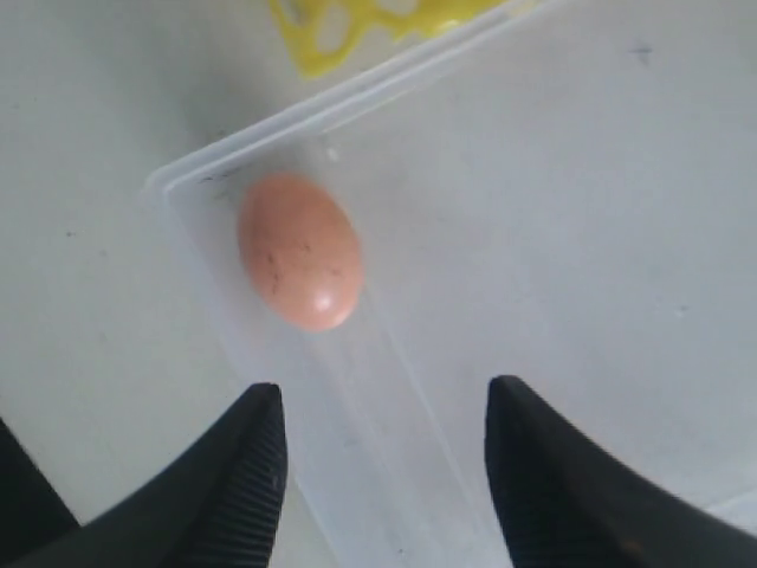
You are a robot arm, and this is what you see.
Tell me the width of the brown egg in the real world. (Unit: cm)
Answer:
3.8 cm
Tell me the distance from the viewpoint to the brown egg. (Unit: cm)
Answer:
18.9 cm
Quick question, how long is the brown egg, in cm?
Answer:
5.7 cm
